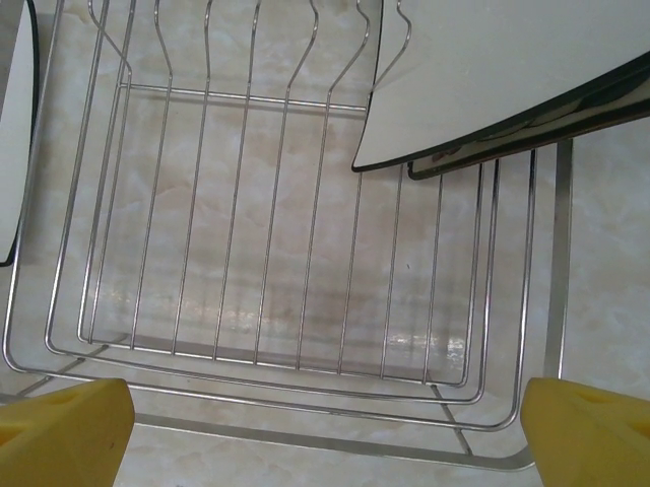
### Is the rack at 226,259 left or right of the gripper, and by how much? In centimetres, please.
7.7 cm to the left.

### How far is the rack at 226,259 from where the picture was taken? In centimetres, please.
31.3 cm.

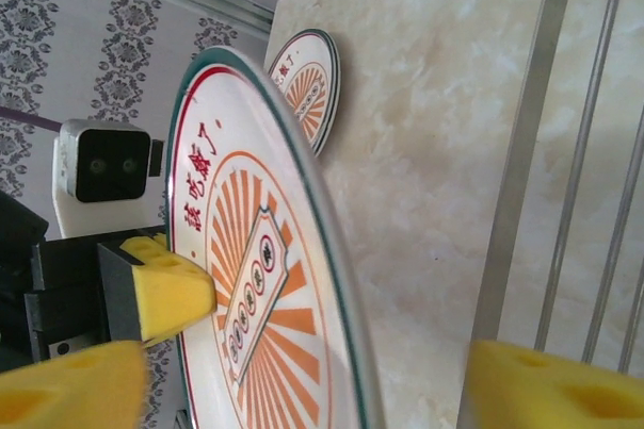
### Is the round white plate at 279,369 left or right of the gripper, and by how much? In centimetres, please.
0.8 cm to the left.

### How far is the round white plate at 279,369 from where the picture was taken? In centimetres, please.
13.0 cm.

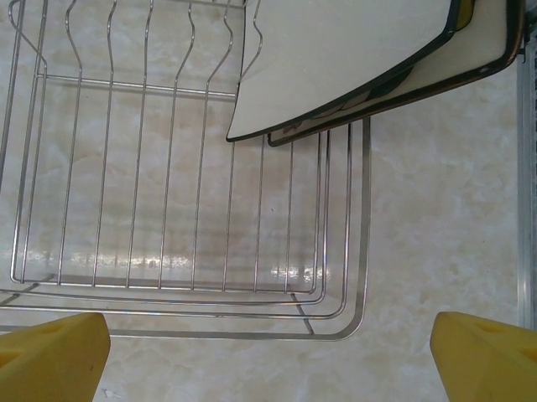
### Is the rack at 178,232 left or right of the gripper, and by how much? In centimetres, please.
9.2 cm to the left.

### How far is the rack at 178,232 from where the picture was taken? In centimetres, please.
33.8 cm.

